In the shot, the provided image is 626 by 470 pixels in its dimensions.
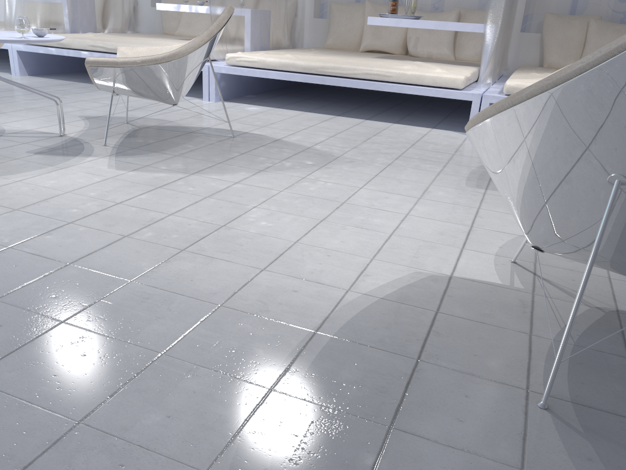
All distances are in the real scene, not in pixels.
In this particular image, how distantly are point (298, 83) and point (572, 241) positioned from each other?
5163 mm

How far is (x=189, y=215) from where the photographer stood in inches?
81.2

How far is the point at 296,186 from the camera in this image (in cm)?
248

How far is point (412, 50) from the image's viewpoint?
18.0 feet

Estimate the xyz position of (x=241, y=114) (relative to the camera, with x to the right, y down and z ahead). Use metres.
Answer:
(-0.55, -0.92, 4.14)

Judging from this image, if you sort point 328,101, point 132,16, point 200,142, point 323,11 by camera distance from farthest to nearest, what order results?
point 132,16
point 323,11
point 328,101
point 200,142

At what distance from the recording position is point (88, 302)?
1424mm

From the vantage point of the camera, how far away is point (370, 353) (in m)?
1.28

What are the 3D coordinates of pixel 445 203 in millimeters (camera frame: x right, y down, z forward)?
(587, -139, 2392)

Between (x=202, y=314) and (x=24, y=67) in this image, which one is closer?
(x=202, y=314)

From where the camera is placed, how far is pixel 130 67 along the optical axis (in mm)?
2736

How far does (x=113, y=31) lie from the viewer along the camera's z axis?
6.38 meters

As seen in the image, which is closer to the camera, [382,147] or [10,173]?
[10,173]

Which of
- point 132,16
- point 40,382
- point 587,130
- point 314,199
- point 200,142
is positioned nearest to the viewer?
point 587,130

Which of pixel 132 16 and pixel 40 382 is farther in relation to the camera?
pixel 132 16

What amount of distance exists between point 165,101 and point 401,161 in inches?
53.8

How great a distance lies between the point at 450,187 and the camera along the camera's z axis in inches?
104

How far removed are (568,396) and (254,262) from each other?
95 cm

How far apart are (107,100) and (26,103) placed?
59 cm

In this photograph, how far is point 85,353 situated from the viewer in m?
1.22

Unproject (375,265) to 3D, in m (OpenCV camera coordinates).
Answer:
(0.20, 0.10, 1.75)

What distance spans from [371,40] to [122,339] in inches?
199

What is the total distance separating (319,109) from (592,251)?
370 cm
